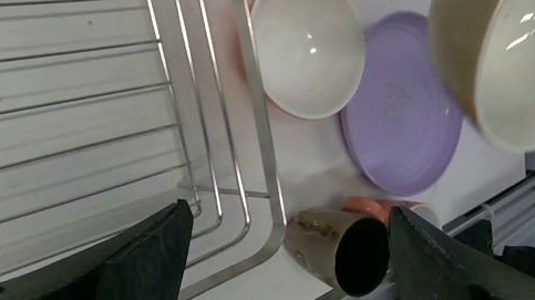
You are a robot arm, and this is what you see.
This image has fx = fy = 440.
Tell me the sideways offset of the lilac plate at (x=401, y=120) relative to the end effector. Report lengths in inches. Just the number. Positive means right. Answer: 4.4
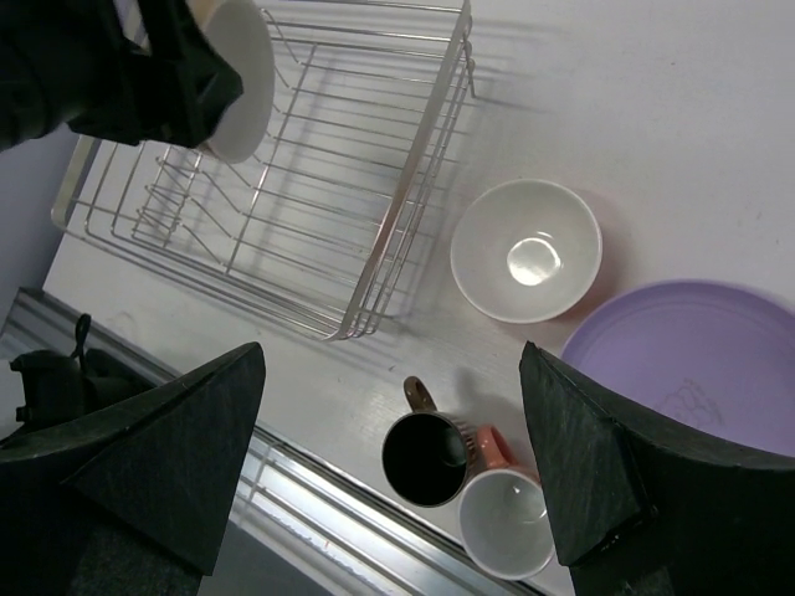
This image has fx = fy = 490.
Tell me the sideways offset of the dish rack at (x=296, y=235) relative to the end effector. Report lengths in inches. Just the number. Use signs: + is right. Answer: -4.7
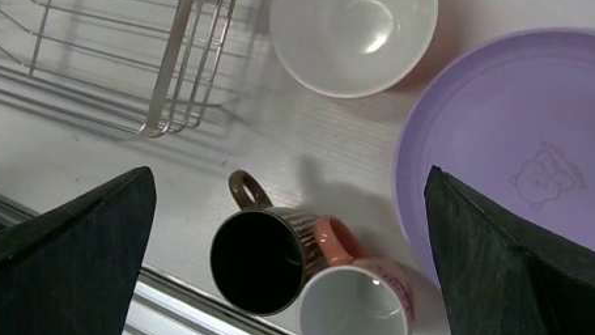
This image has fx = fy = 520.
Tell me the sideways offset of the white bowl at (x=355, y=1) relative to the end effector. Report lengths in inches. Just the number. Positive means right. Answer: 1.6
